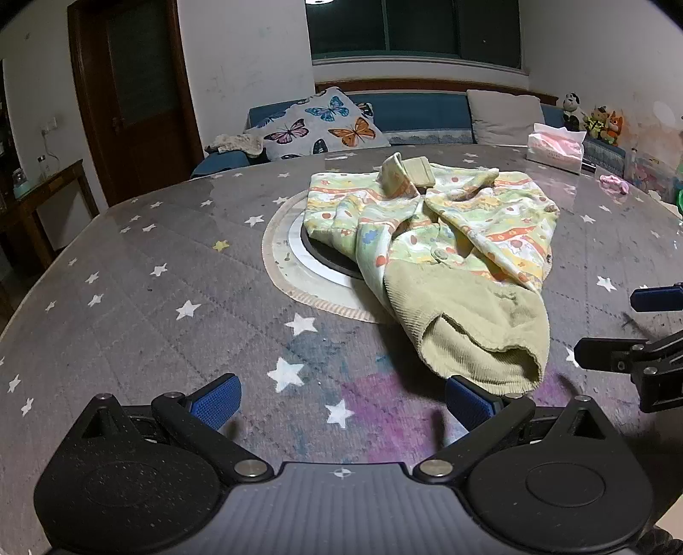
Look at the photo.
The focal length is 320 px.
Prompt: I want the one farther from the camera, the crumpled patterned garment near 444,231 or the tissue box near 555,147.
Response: tissue box

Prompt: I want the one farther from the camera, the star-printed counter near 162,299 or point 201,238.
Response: point 201,238

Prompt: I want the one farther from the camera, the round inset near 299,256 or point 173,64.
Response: point 173,64

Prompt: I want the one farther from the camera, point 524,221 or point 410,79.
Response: point 410,79

